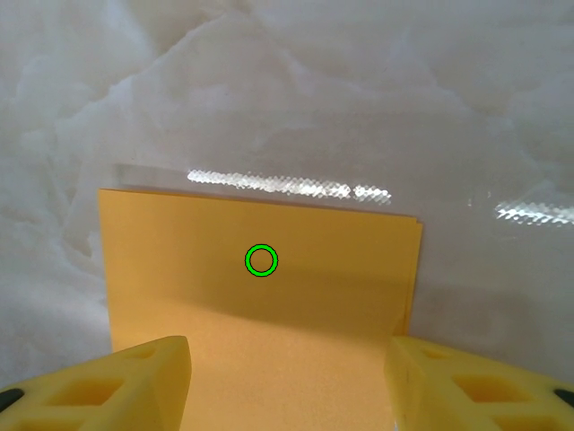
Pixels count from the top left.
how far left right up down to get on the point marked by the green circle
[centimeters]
0.8 centimetres left, 1.6 centimetres up.
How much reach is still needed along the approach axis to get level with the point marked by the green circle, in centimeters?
2.0 centimetres.
